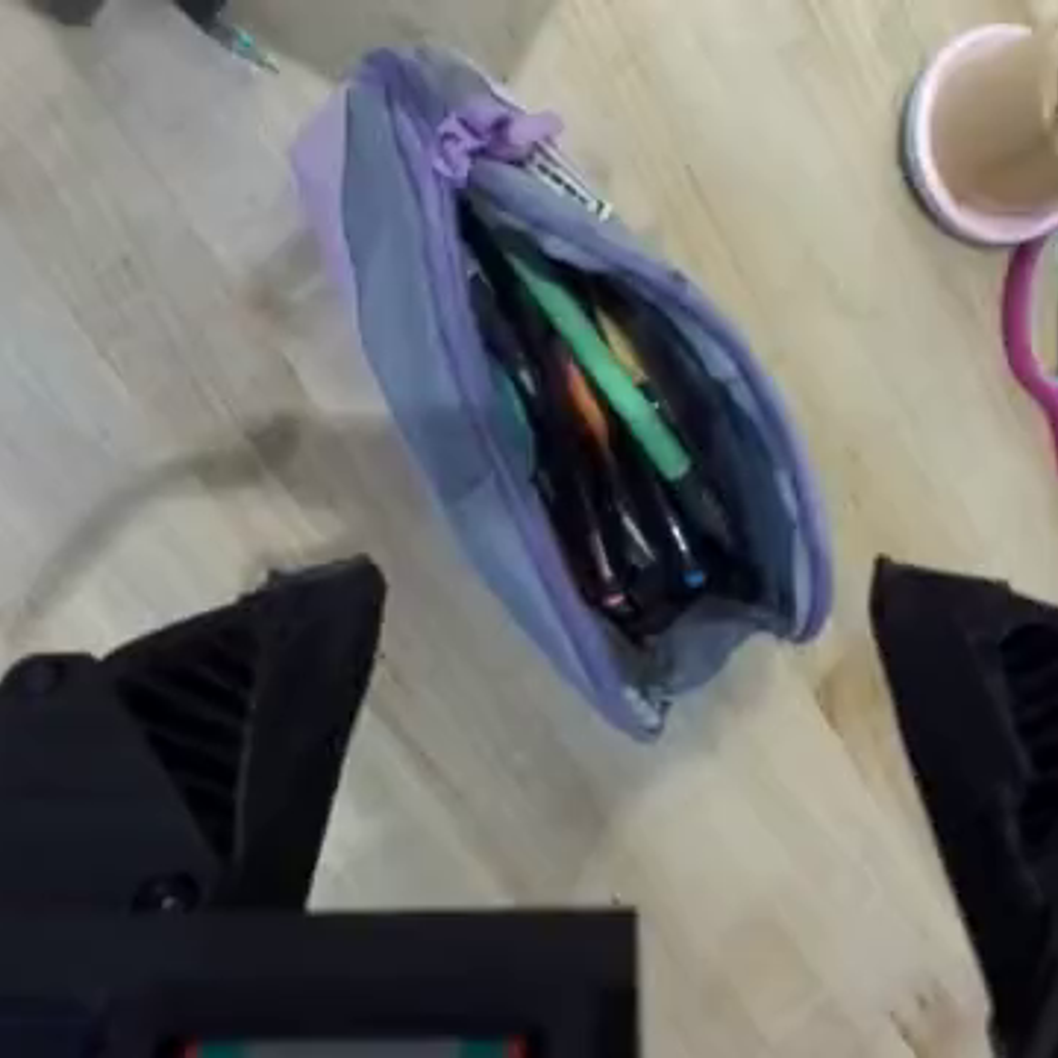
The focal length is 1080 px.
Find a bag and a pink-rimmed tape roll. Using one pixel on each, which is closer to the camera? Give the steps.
Bag: pixel (439, 386), depth ~ 27.9 cm
Pink-rimmed tape roll: pixel (1027, 127), depth ~ 35.4 cm
Comparison: 27.9 < 35.4
Answer: bag
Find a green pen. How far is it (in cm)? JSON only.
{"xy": [603, 362], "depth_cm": 33.6}
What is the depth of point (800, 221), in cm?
40.1
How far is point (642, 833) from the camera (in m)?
0.408
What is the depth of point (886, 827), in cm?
43.8
